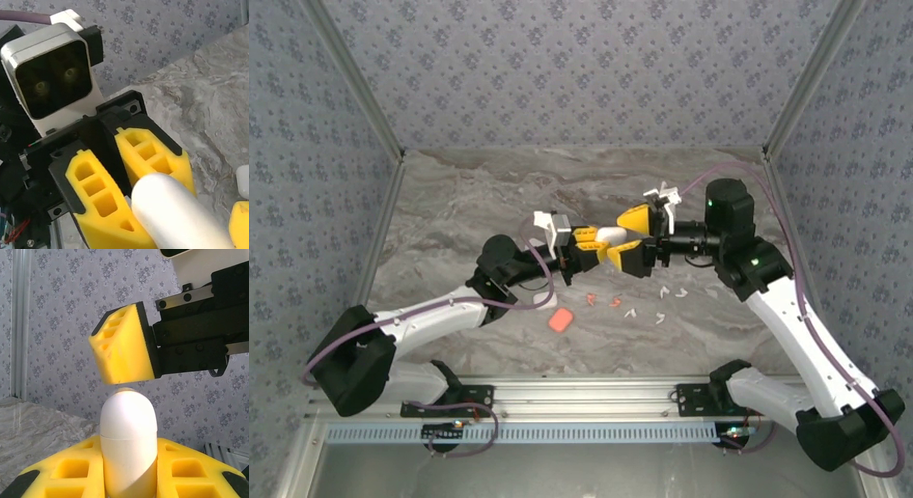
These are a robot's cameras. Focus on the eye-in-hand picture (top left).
**gripper has to go left to reach the case at <183, 229>? (Y/N)**
N.

**wrist view, fingers at the case at <183, 229>, up or down?**
down

